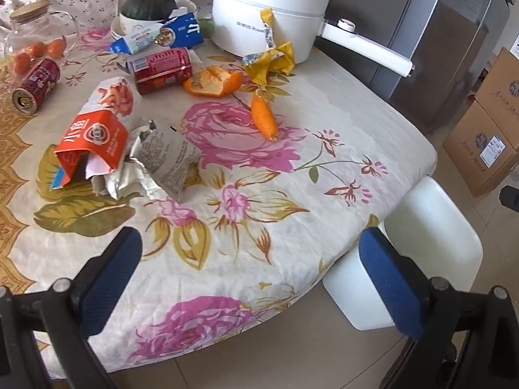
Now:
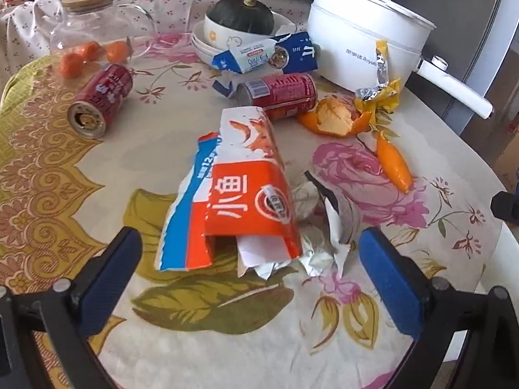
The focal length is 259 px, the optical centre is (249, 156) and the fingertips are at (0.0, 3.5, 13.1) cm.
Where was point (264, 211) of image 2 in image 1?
[87, 136]
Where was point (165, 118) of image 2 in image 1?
[80, 95]
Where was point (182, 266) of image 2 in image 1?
[59, 186]
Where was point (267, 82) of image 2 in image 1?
[147, 58]
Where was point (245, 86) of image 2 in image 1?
[131, 63]
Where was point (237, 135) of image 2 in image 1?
[98, 96]
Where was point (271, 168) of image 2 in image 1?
[106, 113]
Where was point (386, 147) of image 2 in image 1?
[255, 101]
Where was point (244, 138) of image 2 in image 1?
[100, 97]
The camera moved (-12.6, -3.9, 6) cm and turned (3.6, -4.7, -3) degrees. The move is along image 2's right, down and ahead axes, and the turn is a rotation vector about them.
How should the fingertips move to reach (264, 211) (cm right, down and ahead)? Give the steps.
Same point in image 1: (87, 136)
Lens distortion: too large to triangulate
Depth ≈ 13.3 cm
Right of the camera = (x - centre x) * depth / focal length = (264 - 249) * 13.3 / 259 = 0.8 cm
Down from the camera = (y - centre y) * depth / focal length = (211 - 156) * 13.3 / 259 = 2.8 cm
Offset = (right, down, depth) - fingertips = (0.8, 2.8, 13.3) - (0.0, 3.5, 13.1) = (0.8, -0.7, 0.2) cm
Between the fingers? yes
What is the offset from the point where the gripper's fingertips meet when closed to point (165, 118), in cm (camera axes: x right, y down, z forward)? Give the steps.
Same point in image 1: (80, 95)
Lens distortion: too large to triangulate
Depth ≈ 28.4 cm
Right of the camera ≈ -9.7 cm
Down from the camera ≈ -4.4 cm
Offset = (right, down, depth) - fingertips = (-9.7, -4.4, 28.4) - (0.0, 3.5, 13.1) = (-9.7, -7.9, 15.3) cm
Between the fingers? no
